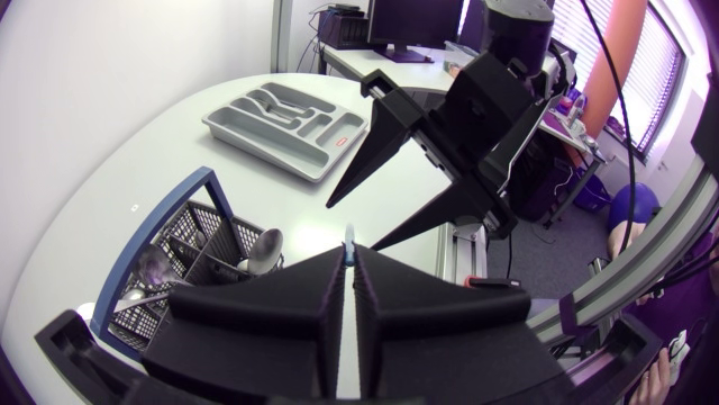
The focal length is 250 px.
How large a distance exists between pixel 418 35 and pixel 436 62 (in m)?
0.298

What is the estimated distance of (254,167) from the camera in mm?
545

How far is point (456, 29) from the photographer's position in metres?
1.306

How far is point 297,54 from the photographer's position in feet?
4.622

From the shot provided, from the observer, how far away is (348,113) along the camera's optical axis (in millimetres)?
695

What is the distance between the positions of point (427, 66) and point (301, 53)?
783mm

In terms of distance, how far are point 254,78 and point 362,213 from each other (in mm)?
724

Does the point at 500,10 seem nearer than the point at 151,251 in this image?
Yes

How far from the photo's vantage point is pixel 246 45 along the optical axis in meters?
1.000

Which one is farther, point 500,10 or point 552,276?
point 552,276

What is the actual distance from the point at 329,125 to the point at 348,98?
0.869ft

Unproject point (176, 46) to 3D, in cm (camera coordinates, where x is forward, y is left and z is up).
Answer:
(62.6, 58.2, 46.4)

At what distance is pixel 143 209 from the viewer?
0.408 metres

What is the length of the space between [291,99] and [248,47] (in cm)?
55.8

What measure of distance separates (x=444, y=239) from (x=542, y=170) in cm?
148.0

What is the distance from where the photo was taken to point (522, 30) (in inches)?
4.51

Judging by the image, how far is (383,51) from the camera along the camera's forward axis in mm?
1358

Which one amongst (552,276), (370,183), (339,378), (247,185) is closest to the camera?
(339,378)

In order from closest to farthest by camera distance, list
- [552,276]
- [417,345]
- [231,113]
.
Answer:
[417,345], [231,113], [552,276]

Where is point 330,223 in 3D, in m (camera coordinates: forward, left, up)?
(0.470, 0.033, -0.074)

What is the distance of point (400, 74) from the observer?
112.4cm

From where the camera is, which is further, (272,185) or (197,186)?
(272,185)

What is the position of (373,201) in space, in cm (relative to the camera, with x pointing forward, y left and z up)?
(52.4, -5.1, -3.8)
